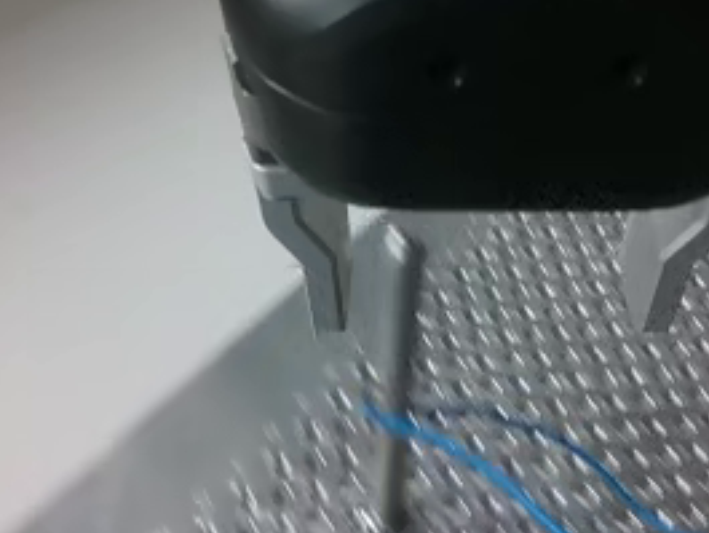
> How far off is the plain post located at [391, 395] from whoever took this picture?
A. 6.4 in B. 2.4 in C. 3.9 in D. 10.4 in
D. 10.4 in
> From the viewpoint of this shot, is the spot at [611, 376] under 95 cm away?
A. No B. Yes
B. Yes
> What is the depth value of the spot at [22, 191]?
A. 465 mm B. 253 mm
A. 465 mm
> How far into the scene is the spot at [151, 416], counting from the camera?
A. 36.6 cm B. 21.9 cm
A. 36.6 cm
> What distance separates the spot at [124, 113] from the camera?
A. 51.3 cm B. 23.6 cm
A. 51.3 cm
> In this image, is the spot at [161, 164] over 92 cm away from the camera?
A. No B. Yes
A. No
